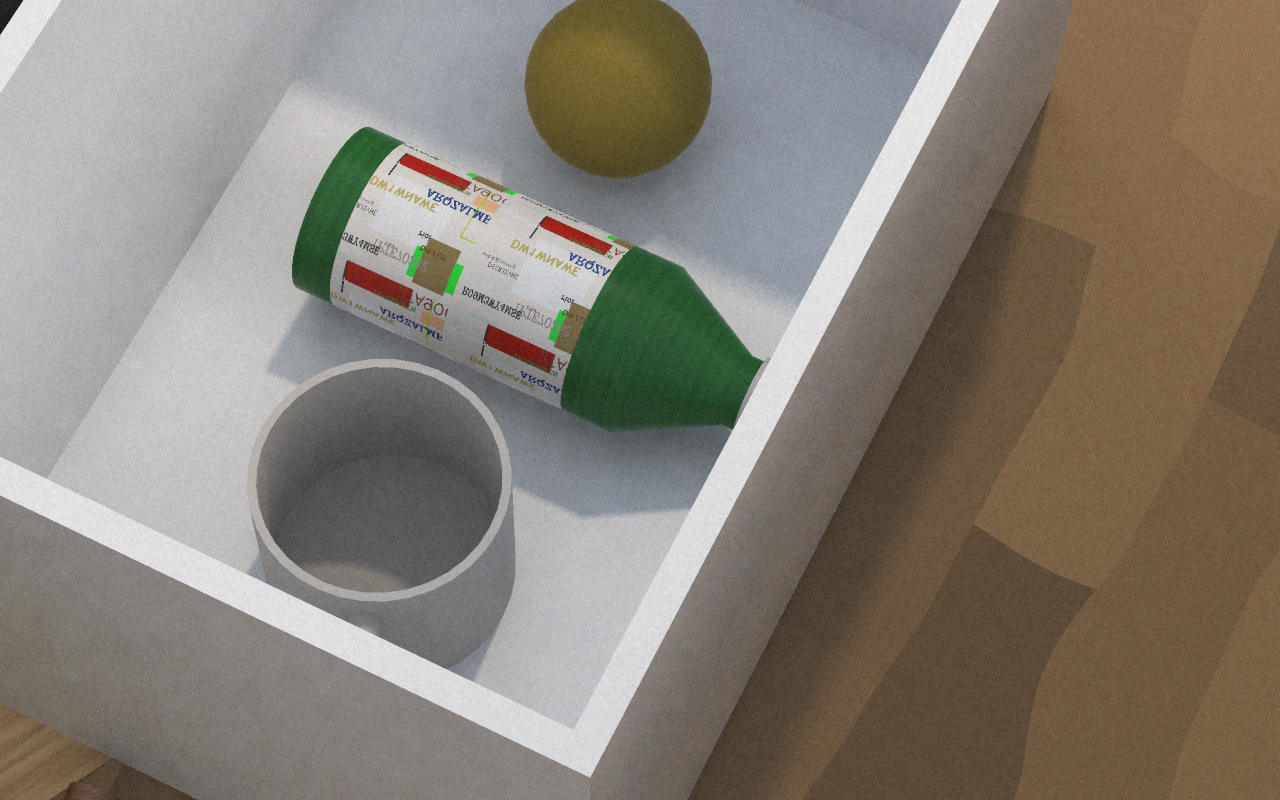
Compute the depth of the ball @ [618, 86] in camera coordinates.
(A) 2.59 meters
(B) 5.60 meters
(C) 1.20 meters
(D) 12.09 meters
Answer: C
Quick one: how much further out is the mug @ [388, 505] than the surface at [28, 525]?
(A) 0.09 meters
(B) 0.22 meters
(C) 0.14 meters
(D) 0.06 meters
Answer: B
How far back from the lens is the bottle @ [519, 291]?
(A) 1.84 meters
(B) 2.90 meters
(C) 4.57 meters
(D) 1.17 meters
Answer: D
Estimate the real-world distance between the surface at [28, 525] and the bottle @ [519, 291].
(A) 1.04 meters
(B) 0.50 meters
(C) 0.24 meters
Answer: C
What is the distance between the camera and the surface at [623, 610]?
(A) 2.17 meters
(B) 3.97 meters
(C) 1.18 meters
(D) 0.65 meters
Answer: C
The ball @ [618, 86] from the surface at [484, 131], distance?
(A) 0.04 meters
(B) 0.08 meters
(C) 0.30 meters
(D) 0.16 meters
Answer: B
